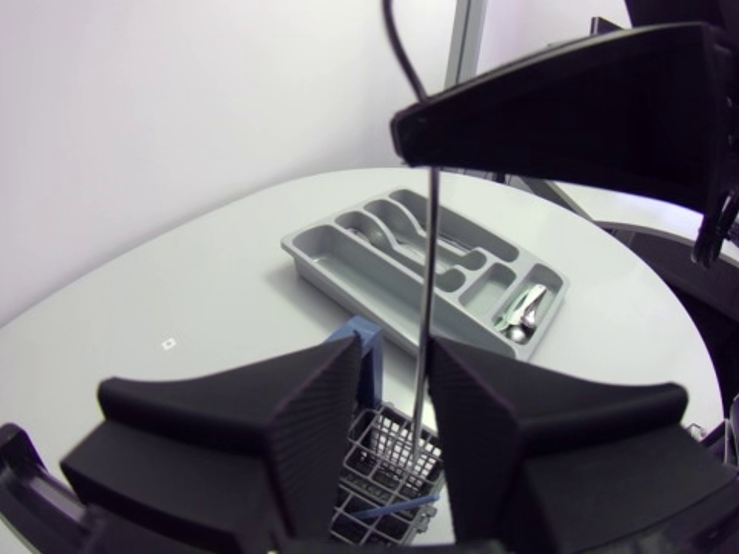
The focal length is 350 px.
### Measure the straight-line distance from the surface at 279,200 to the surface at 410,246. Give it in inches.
around 11.7 in

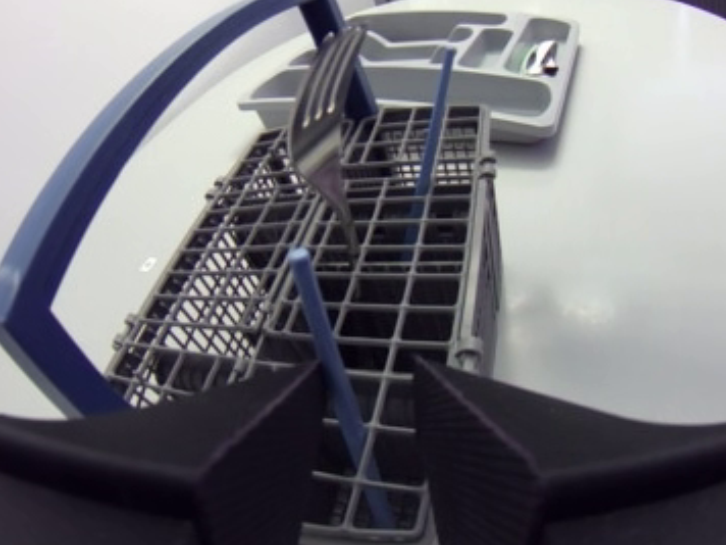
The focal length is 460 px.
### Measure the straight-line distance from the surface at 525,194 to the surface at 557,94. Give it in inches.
around 4.6 in

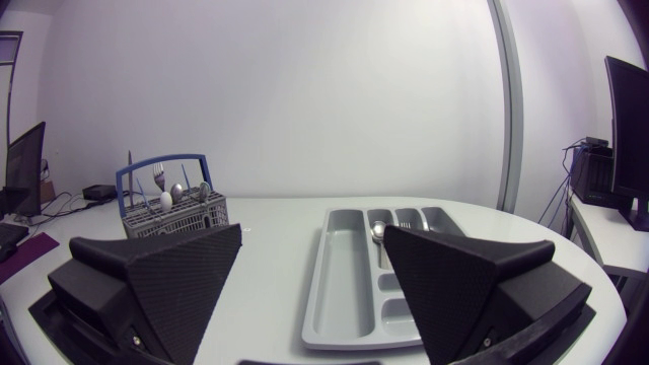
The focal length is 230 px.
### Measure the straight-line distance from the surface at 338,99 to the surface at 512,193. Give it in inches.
around 26.0 in

